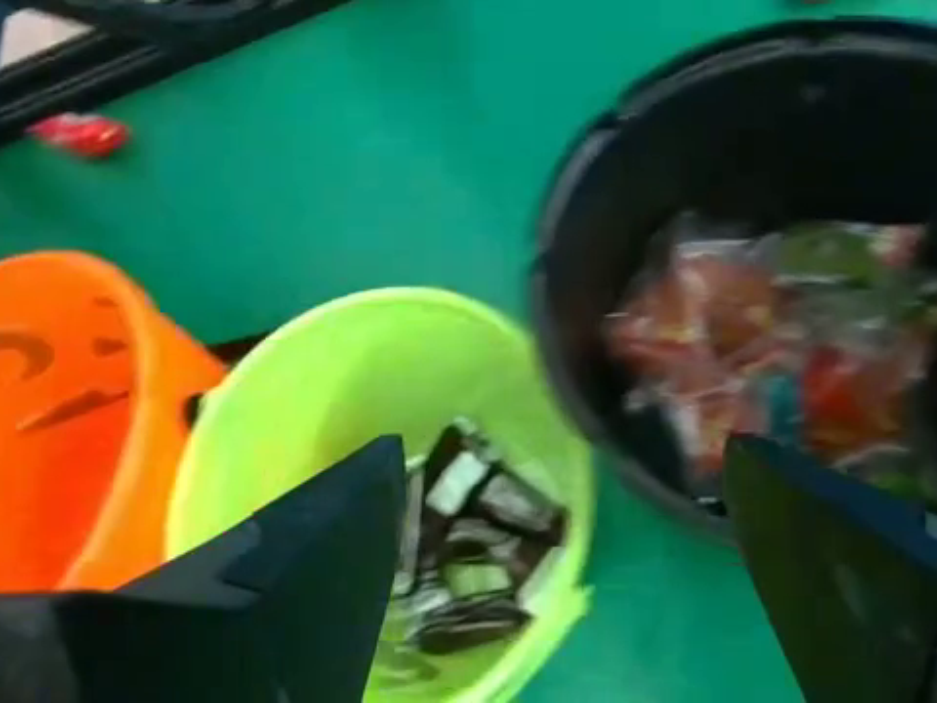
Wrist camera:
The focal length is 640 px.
left/right + up/down from the gripper's centerline to the black bucket at column 865, row 120
Right by 4.6 in; up by 2.1 in.
Which side of the fingers is the lime green bucket at column 397, row 360 on, and how far over?
Left by 2.3 in.
Relative to the gripper, how far over to the left or right is the orange bucket at column 41, row 372?
Left by 9.7 in.
